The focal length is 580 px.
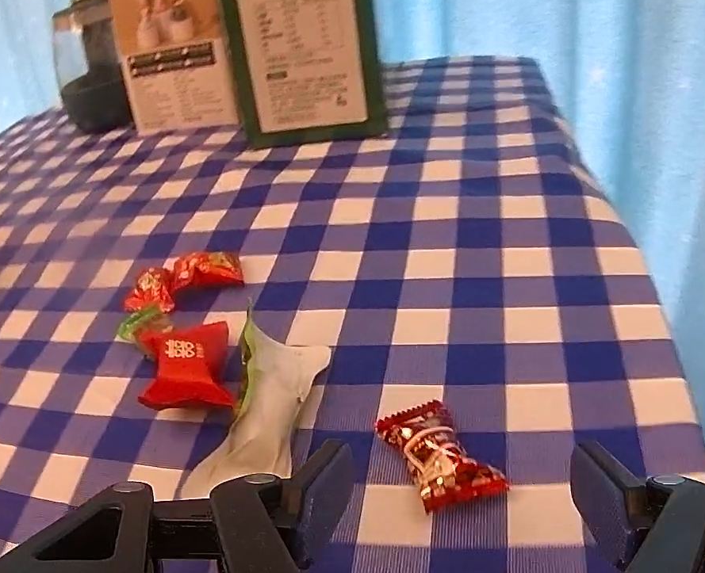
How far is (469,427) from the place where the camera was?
9.50 inches

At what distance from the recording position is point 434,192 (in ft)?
1.31

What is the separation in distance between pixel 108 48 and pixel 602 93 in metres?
0.63

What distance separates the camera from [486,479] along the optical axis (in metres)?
0.21

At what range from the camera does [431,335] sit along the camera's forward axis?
0.29 metres

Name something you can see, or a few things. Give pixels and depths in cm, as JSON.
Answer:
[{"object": "checked tablecloth", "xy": [462, 238], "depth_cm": 35.1}]

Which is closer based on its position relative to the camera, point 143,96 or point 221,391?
point 221,391

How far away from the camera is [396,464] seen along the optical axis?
23.2 cm

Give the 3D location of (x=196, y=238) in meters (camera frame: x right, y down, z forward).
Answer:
(-0.110, -0.034, 0.405)

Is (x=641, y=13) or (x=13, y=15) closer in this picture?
(x=641, y=13)

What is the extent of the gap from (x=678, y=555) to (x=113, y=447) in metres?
0.26

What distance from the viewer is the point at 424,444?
0.22 m

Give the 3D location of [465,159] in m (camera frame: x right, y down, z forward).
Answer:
(0.083, -0.096, 0.433)

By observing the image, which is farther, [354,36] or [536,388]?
[354,36]

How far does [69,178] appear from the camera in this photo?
1.825 feet

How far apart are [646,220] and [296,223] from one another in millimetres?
573

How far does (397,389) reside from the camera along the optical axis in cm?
26.6

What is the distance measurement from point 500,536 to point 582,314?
0.13 m
